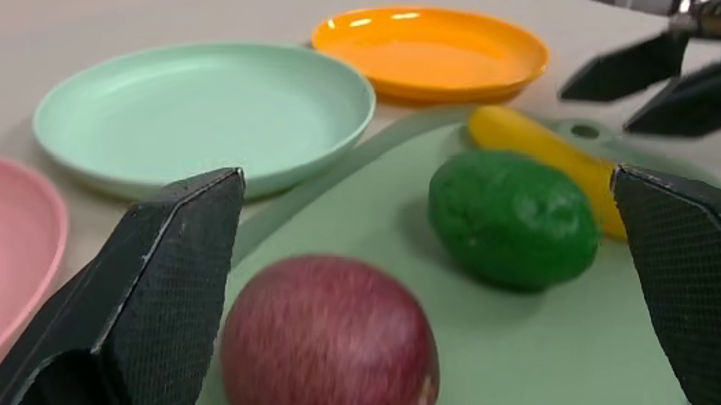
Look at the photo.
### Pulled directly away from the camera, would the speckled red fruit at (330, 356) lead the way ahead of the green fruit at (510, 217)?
no

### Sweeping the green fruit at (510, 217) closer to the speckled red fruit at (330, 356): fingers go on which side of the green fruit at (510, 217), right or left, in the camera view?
right

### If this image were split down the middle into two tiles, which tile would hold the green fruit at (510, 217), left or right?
right

